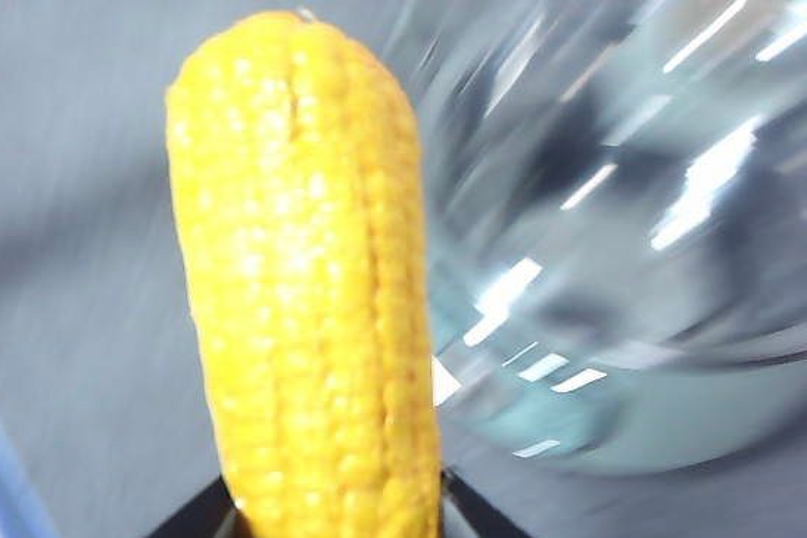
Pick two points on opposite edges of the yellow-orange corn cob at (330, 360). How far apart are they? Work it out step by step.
Actual size ≈ 3.5 cm
Opposite edges: (205, 373), (429, 351)
Size in the image = sqrt((429 - 205)^2 + (373 - 351)^2) = 225 px
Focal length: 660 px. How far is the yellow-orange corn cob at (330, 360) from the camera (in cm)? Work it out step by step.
Depth = focal length * actual size / size in the image = 660 * 3.5 / 225 = 10.3 cm
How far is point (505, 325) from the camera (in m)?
0.27
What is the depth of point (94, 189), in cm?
45.6
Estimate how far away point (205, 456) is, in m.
0.37
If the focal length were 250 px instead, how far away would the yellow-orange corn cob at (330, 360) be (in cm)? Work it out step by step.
Depth = focal length * actual size / size in the image = 250 * 3.5 / 225 = 3.9 cm
